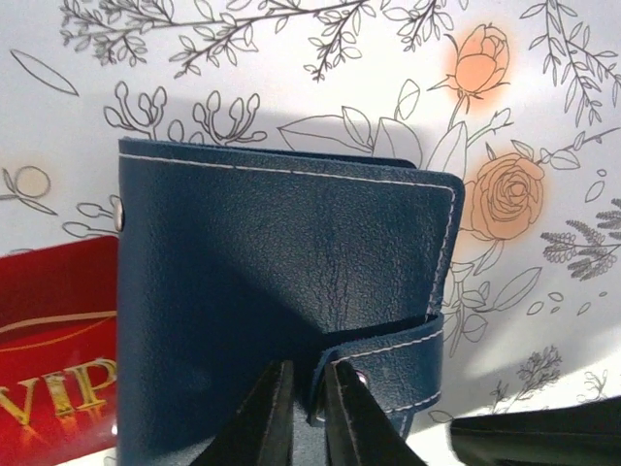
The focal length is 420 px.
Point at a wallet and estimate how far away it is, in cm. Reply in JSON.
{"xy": [284, 247], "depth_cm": 9.2}
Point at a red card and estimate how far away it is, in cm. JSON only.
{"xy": [2, 322], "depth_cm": 9.4}
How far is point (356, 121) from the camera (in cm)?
10.8
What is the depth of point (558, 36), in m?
0.120
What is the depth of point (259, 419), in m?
0.066
